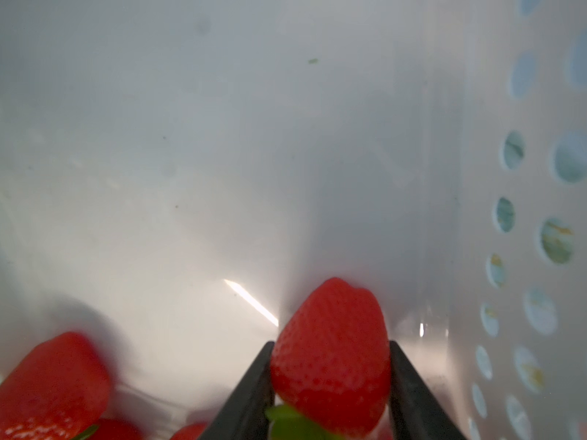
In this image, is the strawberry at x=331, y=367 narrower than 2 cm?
no

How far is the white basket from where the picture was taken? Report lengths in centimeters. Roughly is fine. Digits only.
9

